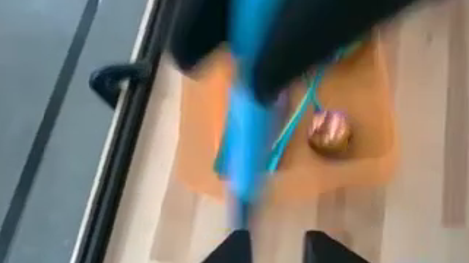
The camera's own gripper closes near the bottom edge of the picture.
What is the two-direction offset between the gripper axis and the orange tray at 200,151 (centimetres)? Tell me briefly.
Go 4.7 centimetres left and 9.7 centimetres down.
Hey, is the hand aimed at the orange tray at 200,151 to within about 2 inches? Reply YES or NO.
NO
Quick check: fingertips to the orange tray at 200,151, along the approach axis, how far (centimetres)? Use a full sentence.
Only counting the approach direction, the orange tray at 200,151 is forward of the fingertip plane by 37.7 centimetres.
